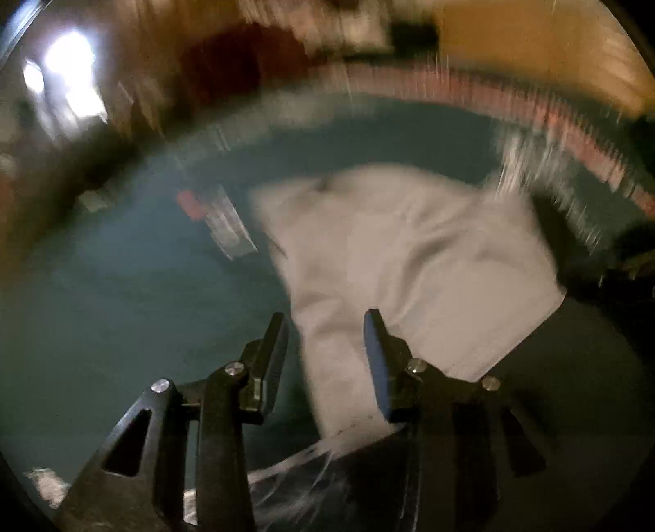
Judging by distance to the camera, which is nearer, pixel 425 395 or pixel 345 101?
pixel 425 395

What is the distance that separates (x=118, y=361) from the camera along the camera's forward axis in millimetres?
143

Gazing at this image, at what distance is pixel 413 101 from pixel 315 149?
0.280 meters

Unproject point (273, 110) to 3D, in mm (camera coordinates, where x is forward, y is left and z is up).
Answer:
(542, 124, 378)

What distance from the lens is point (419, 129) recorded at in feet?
1.043

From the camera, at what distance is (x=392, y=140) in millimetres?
302

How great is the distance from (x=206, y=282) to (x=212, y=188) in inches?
6.34

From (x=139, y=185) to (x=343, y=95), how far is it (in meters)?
0.513

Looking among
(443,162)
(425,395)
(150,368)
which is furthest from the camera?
(443,162)

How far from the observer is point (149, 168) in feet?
1.455

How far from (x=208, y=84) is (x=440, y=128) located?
104.5 cm

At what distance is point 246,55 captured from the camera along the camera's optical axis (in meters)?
0.801

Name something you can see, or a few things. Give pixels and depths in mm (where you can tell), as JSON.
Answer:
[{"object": "folded white garment", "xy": [409, 261]}, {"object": "teal bedspread", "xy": [122, 306], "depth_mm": 183}]

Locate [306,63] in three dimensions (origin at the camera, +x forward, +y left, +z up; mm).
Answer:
(921, 76, 940)

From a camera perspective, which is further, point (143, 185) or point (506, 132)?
point (143, 185)

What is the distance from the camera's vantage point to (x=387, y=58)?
84.4cm

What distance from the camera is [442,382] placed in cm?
6.5

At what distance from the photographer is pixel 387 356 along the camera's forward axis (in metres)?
0.082
